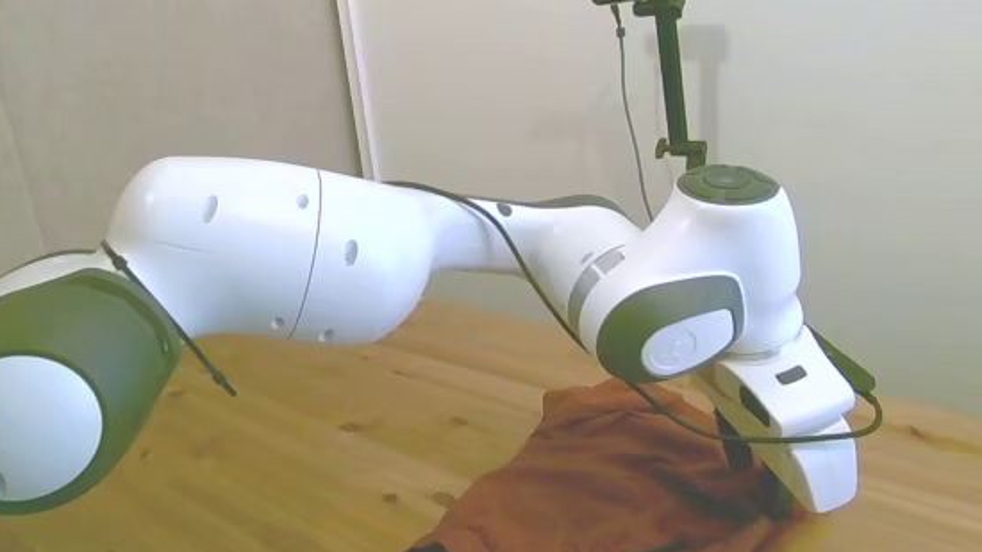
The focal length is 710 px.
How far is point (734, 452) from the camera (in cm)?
67.1
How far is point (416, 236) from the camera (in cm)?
42.9
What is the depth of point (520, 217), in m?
0.574
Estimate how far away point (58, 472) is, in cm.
32.4
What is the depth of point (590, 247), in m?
0.545
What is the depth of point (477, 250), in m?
0.562
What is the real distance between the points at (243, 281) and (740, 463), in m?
0.537
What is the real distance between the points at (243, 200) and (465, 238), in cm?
20.7
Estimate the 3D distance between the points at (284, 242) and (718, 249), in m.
0.297
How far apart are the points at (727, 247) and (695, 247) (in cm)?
2.2
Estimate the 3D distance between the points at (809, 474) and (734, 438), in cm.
15.1
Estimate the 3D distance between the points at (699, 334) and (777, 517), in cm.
26.3
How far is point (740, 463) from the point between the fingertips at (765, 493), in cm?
3.2
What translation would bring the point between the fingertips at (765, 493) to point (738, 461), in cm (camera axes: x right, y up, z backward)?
-1.9, 2.6, -1.2
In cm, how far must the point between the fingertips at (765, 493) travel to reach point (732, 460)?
3.8
